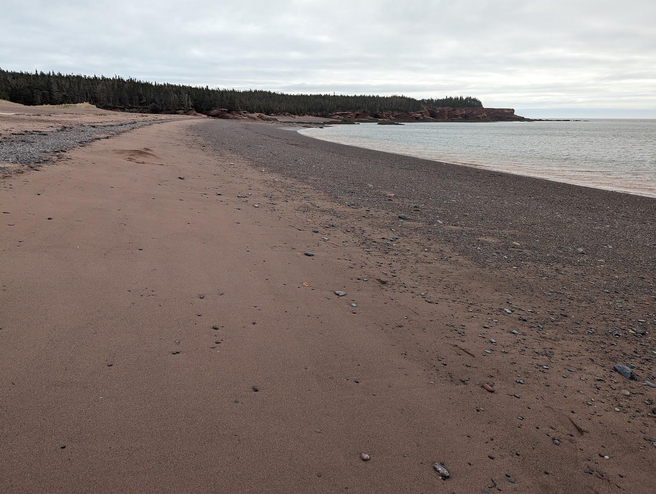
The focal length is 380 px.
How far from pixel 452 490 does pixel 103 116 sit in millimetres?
40531

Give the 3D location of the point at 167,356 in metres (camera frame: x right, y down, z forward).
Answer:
(-1.22, 0.83, 2.94)

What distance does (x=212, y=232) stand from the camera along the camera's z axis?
18.9ft

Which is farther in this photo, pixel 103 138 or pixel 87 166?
pixel 103 138

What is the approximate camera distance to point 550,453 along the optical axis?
2467mm

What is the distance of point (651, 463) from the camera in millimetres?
2439

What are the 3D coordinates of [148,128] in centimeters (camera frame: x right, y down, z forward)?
(-1057, -698, 2261)

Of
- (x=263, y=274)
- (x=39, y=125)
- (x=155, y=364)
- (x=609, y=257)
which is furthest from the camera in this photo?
(x=39, y=125)

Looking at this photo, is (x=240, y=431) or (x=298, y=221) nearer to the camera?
(x=240, y=431)

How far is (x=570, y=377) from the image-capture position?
10.8ft

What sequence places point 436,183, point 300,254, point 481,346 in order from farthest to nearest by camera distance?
point 436,183 > point 300,254 > point 481,346

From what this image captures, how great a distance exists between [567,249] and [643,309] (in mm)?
2320

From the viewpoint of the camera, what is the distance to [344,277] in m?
4.86

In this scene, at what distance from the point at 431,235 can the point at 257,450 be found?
17.9 ft

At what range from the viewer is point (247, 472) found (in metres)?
2.08

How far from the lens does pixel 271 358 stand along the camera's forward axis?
10.2ft

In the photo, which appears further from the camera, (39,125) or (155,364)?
(39,125)

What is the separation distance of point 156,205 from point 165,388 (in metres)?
4.67

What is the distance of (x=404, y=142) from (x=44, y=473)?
41.6 meters

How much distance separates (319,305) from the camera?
4.09 metres

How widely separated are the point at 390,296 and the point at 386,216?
12.6 feet

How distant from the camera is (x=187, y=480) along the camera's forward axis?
1.99 meters

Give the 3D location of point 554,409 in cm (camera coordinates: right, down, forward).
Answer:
(169, 122, 287)
